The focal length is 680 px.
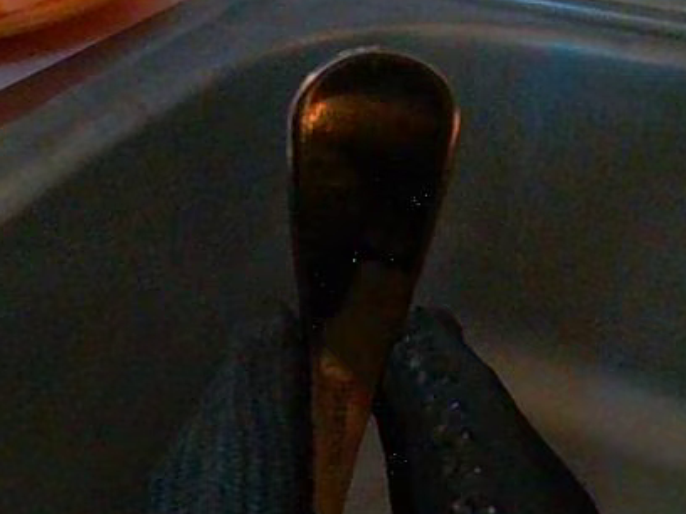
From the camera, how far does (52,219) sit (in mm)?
149

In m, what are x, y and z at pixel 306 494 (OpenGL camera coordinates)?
(-0.004, -0.023, -0.063)

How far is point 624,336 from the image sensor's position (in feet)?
0.979

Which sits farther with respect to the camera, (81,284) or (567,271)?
(567,271)

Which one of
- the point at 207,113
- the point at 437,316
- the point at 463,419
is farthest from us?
the point at 207,113

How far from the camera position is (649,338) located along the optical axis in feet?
0.972

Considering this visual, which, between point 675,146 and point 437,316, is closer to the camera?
point 437,316

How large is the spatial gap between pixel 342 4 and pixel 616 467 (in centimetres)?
22.6

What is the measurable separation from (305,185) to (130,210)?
0.100 meters

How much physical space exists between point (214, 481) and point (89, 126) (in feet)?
0.417

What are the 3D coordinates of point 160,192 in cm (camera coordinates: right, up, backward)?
(-5.1, 1.8, -18.4)

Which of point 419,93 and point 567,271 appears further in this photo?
point 567,271

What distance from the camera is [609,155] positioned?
262 millimetres

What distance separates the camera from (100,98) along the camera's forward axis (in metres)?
0.176

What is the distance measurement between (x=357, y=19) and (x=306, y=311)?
0.185 meters

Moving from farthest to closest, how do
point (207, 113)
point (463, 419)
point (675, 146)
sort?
point (675, 146)
point (207, 113)
point (463, 419)

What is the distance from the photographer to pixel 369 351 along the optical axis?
0.091 meters

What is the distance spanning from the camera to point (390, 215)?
0.087 meters

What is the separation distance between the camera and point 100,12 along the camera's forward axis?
0.733 ft

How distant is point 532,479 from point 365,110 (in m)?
0.047

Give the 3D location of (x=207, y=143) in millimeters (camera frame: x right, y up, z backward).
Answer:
(-41, 34, -200)

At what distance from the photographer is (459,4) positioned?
0.869 feet

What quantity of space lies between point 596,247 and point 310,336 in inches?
8.60
